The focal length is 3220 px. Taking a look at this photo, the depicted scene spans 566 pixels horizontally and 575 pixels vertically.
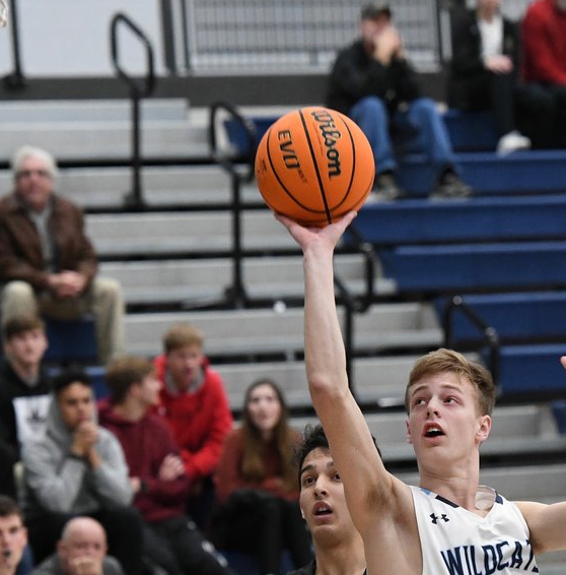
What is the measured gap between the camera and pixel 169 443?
1441cm

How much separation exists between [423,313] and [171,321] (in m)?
1.66

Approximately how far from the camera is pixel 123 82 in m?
22.3

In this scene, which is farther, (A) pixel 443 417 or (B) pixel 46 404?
(B) pixel 46 404

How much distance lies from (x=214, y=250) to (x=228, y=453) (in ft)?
14.7

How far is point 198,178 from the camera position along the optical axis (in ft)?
65.2

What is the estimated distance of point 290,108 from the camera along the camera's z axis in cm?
2233

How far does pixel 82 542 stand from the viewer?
12491 mm

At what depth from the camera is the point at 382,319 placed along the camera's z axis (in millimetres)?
18115

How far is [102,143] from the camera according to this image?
2017 centimetres

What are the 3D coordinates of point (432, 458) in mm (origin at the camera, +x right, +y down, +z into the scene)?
(298, 340, 6411)

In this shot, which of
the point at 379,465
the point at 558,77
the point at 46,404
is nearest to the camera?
the point at 379,465

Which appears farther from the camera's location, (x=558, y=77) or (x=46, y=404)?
(x=558, y=77)

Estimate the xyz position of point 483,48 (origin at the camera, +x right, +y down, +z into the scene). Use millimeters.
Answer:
(1309, -1561, 21042)

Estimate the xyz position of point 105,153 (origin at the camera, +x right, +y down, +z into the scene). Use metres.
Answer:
(-1.09, -0.82, 19.87)

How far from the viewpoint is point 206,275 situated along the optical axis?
18.3m

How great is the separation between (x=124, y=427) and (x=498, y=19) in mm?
7531

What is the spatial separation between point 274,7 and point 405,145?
4.51m

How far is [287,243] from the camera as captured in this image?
19.1 metres

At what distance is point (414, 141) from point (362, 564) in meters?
12.5

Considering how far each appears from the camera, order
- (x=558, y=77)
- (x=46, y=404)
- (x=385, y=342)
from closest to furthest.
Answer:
(x=46, y=404), (x=385, y=342), (x=558, y=77)

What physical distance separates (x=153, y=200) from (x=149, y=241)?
59 cm

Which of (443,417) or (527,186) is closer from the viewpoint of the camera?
(443,417)
